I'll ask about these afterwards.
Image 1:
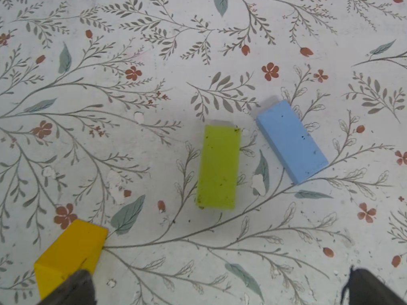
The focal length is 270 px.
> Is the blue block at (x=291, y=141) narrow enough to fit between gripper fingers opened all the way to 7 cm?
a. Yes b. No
a. Yes
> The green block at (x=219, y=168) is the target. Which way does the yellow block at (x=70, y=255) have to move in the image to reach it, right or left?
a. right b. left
a. right
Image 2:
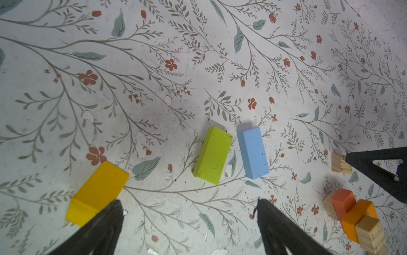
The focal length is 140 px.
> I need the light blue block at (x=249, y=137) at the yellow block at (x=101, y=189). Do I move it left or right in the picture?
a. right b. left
b. left
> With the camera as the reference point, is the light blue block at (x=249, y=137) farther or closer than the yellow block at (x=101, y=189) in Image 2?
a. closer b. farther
b. farther
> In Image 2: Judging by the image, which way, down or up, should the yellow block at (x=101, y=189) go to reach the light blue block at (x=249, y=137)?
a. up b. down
a. up
